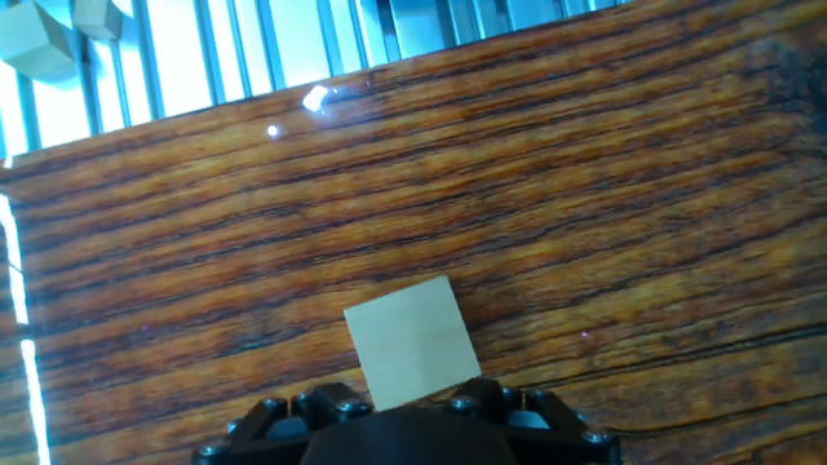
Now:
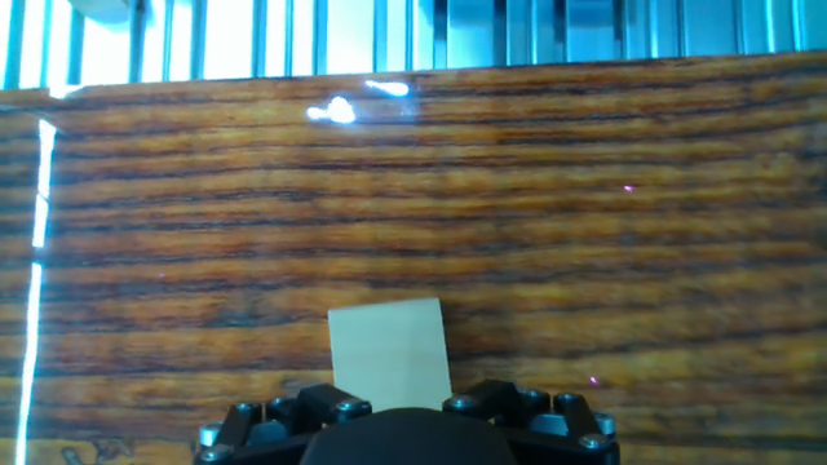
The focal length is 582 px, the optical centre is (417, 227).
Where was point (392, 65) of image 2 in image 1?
[348, 66]
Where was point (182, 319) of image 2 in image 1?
[197, 354]
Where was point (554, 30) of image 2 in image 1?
[495, 3]
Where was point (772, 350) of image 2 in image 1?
[756, 258]
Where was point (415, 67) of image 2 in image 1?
[371, 64]
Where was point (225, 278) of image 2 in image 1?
[231, 305]
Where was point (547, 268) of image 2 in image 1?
[536, 227]
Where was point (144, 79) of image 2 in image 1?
[105, 129]
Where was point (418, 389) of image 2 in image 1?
[444, 367]
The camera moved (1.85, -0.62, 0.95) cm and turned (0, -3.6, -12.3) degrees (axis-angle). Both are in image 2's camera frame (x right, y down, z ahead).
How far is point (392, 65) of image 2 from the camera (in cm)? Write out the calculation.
In image 1: (348, 66)
Lens distortion: small
Corrected for the turn = (348, 66) rotated by (0, 3.6, 12.3) degrees = (420, 60)
Shift in x = 420 - 392 = 28 px
Pixels from centre = 420 - 417 = 3 px
Depth = (focal length × move right - pixels from centre × move ahead) / shift = (582 × 1.85 - 3 × 0.95) / 28 = (1076.7 - 2.85) / 28 = 1073.85 / 28 = 38.4 cm
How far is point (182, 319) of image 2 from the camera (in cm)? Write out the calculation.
In image 1: (197, 354)
Lens distortion: small
Corrected for the turn = (197, 354) rotated by (0, 3.6, 12.3) degrees = (216, 306)
Shift in x = 216 - 182 = 34 px
Pixels from centre = 216 - 417 = -201 px
Depth = (focal length × move right - pixels from centre × move ahead) / shift = (582 × 1.85 - (-201) × 0.95) / 34 = (1076.7 - (-190.95)) / 34 = 1267.65 / 34 = 37.3 cm
